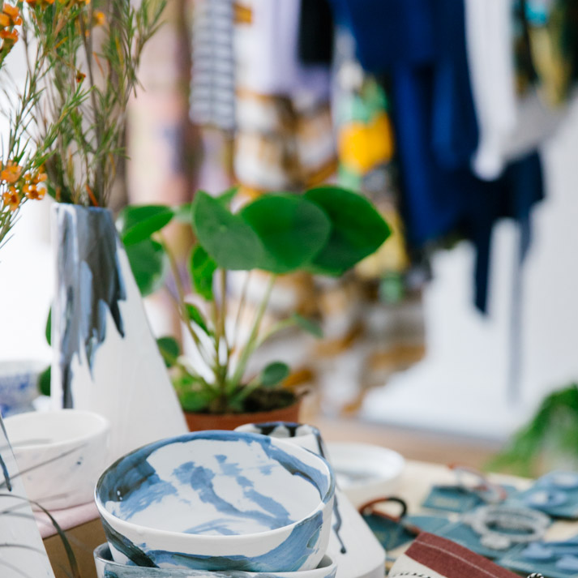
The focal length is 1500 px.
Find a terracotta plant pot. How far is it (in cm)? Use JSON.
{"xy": [241, 417], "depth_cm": 122.5}
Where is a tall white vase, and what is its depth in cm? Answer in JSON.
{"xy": [106, 336], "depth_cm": 106.4}
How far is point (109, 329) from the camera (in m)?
1.06
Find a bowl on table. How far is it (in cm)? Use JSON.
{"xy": [218, 503], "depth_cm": 100.6}
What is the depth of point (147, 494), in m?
0.98
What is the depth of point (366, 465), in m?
1.43
